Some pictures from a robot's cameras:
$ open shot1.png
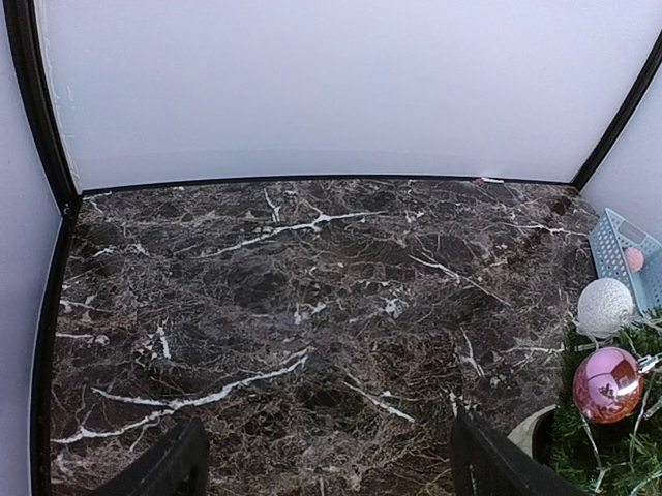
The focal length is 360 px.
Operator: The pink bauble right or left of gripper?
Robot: Right
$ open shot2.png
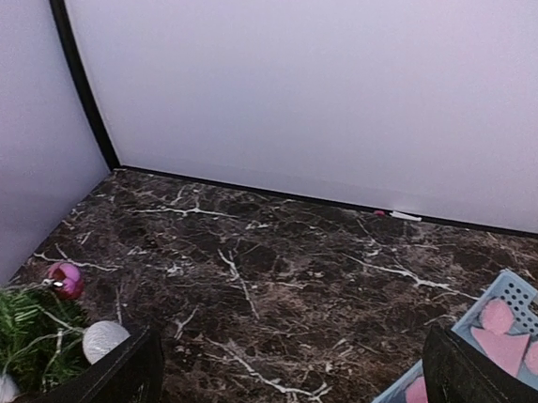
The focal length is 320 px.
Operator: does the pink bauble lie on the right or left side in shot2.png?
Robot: Right
